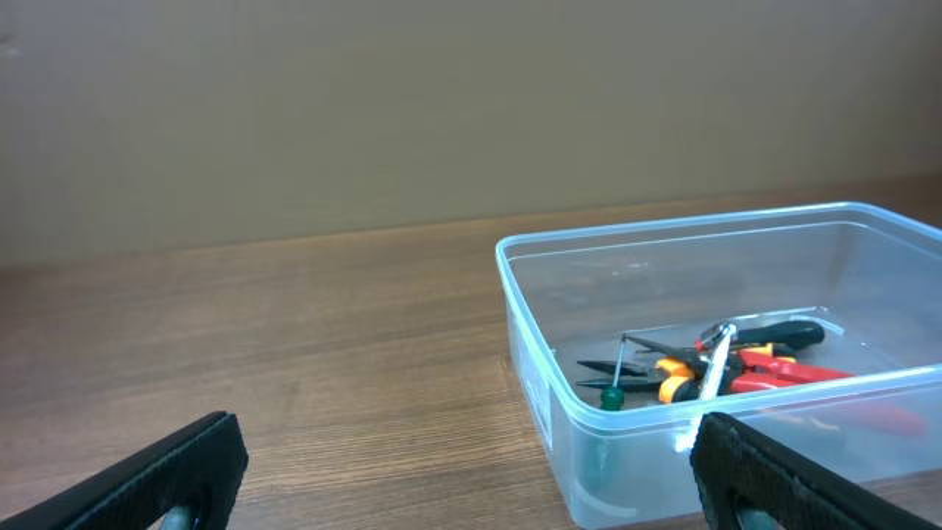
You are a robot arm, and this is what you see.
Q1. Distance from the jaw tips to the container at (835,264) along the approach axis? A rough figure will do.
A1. 29 cm

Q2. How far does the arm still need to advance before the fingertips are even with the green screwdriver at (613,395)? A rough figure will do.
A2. 17 cm

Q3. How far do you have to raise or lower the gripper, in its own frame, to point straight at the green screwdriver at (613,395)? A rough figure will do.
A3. down: 14 cm

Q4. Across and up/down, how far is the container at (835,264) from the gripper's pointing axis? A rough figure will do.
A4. right: 30 cm, down: 10 cm

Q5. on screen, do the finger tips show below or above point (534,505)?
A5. above

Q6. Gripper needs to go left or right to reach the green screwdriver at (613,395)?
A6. right

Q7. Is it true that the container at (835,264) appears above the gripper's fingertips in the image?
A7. yes

